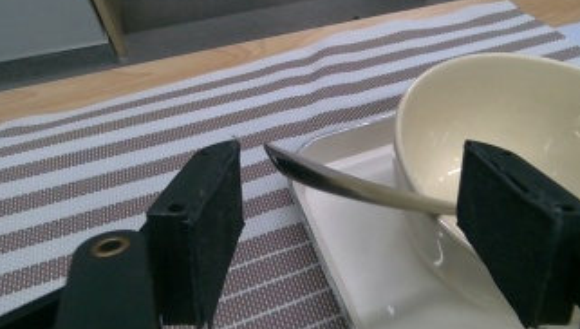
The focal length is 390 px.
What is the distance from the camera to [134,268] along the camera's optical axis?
63 millimetres

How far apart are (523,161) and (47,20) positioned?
4.397 feet

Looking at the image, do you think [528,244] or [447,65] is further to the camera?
[447,65]

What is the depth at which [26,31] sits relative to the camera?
113.2cm

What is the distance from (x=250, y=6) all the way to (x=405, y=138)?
145.8cm

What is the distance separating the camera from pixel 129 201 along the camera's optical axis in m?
0.216

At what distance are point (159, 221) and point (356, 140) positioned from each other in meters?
0.170

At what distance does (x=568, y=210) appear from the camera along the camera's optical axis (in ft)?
0.221

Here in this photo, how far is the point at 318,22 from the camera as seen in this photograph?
1.408m

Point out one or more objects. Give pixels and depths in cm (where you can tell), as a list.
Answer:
- striped mat (64, 181): 22.5 cm
- metal spoon (344, 181)
- cream bowl (561, 127): 18.4 cm
- square cream plate (362, 273): 18.5 cm

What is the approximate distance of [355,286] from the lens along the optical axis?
0.597 feet

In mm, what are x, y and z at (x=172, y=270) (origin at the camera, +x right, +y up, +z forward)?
(-21, -19, 72)

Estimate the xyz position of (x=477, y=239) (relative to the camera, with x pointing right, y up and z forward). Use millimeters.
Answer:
(45, -18, 92)

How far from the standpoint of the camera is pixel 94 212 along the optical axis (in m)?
0.212

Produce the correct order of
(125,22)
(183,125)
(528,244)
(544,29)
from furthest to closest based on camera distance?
1. (125,22)
2. (544,29)
3. (183,125)
4. (528,244)

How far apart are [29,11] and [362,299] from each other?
50.21 inches

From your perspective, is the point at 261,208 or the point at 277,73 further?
the point at 277,73

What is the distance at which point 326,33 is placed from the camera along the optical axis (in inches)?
13.20
